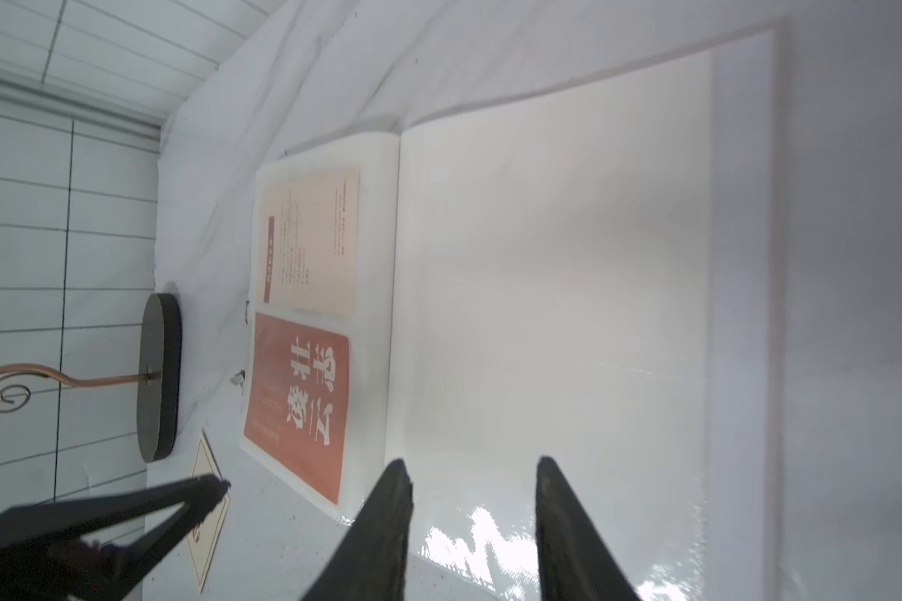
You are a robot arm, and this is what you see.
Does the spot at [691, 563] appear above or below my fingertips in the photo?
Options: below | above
below
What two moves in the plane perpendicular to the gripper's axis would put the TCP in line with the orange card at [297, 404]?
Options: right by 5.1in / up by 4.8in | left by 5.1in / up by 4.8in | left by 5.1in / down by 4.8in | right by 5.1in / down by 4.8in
left by 5.1in / down by 4.8in
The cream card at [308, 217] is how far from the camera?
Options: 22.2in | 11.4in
11.4in
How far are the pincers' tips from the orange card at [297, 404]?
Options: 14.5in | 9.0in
9.0in
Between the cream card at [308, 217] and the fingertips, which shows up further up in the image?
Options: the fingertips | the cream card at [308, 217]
the cream card at [308, 217]
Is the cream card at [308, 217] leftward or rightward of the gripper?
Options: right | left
left
